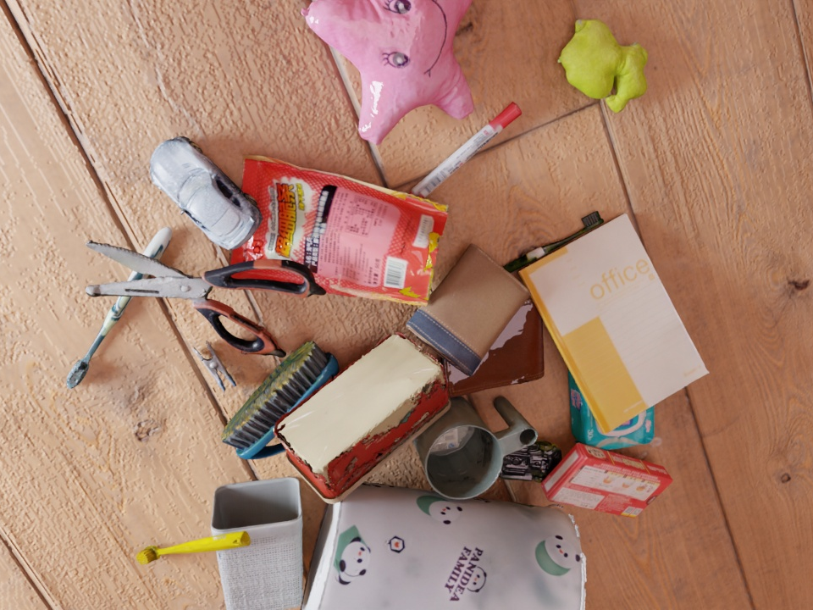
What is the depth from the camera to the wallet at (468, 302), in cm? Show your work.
Edge pixels: (503, 267), (437, 351)
Physical span parallel to the image plane ~ 11.3 cm
Span in pixels = sqrt((503 - 437)**2 + (351 - 267)**2) = 107 px
Focal length ~ 780 px
Depth = focal length * physical span / span in pixels = 780 * 11.3 / 107 = 82.4 cm
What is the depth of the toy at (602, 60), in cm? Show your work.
Edge pixels: (565, 44), (645, 93)
Physical span parallel to the image plane ~ 9.7 cm
Span in pixels = sqrt((645 - 565)**2 + (93 - 44)**2) = 94 px
Depth = focal length * physical span / span in pixels = 780 * 9.7 / 94 = 80.5 cm
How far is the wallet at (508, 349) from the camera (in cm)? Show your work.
Edge pixels: (451, 394), (541, 320)
Physical span parallel to the image plane ~ 13.0 cm
Span in pixels = sqrt((541 - 451)**2 + (394 - 320)**2) = 117 px
Depth = focal length * physical span / span in pixels = 780 * 13.0 / 117 = 86.7 cm
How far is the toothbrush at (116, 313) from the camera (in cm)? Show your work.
Edge pixels: (169, 228), (67, 387)
Physical span parallel to the image plane ~ 18.6 cm
Span in pixels = sqrt((169 - 67)**2 + (387 - 228)**2) = 189 px
Depth = focal length * physical span / span in pixels = 780 * 18.6 / 189 = 76.8 cm
